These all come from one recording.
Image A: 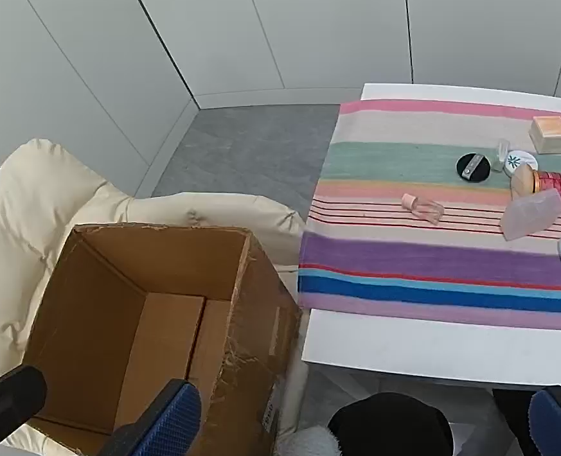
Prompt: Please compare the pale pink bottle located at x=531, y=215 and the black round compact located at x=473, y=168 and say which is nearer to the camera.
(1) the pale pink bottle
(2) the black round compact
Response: 1

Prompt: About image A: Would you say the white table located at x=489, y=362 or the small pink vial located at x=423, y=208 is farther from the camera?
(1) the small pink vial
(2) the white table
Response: 1

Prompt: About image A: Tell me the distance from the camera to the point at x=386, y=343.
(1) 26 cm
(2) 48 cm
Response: 2

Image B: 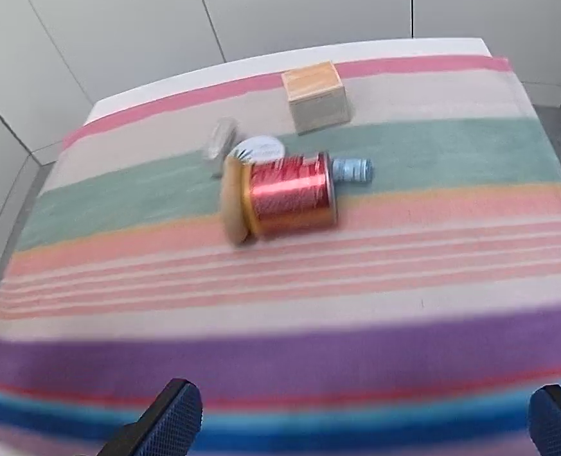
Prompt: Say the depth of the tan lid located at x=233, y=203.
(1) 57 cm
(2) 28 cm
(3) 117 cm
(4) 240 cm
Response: 2

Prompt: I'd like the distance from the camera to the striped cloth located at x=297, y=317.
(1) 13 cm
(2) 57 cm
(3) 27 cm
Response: 3

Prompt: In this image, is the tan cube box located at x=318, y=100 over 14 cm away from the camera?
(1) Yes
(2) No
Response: 1

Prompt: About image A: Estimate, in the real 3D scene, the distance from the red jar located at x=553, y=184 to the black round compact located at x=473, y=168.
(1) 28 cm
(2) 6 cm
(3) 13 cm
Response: 3

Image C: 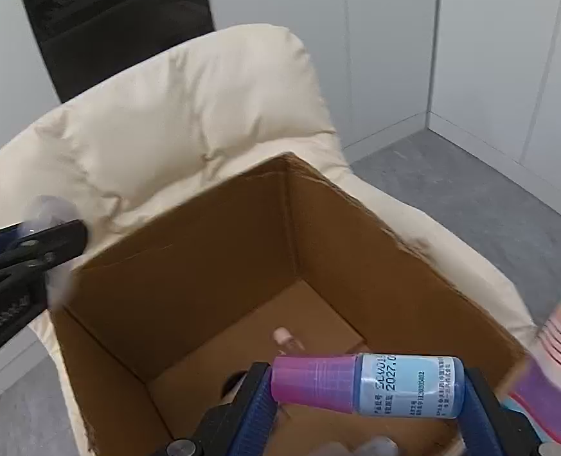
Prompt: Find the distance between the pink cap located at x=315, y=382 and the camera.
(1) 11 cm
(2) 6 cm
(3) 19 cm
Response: 1

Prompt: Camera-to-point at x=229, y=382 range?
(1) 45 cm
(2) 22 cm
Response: 1

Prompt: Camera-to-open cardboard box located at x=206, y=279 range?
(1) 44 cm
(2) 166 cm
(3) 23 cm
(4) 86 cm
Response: 1

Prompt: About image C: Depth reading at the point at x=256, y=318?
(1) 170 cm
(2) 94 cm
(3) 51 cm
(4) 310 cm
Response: 3

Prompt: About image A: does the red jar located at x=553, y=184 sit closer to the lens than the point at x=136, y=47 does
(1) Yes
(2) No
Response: 1

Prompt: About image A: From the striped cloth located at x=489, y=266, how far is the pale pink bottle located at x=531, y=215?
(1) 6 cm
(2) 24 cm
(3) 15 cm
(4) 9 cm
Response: 4

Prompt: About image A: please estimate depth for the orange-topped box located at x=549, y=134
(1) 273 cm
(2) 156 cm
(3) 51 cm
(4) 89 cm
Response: 3

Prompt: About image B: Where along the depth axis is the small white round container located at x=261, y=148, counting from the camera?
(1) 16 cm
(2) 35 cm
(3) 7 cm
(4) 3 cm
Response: 2

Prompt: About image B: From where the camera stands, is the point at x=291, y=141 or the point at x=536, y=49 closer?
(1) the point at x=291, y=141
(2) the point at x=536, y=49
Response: 1

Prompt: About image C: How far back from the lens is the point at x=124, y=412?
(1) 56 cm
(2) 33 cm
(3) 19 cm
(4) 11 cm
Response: 2

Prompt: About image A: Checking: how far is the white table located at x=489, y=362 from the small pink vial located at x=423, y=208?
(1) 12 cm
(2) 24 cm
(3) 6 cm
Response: 2

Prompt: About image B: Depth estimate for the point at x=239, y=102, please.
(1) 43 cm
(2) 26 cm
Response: 1

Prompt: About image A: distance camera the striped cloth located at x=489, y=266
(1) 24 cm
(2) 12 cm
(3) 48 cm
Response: 3

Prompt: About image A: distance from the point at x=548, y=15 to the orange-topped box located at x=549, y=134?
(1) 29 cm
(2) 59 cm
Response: 2

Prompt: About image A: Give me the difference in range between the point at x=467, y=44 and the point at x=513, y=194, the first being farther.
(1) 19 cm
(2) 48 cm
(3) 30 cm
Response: 2

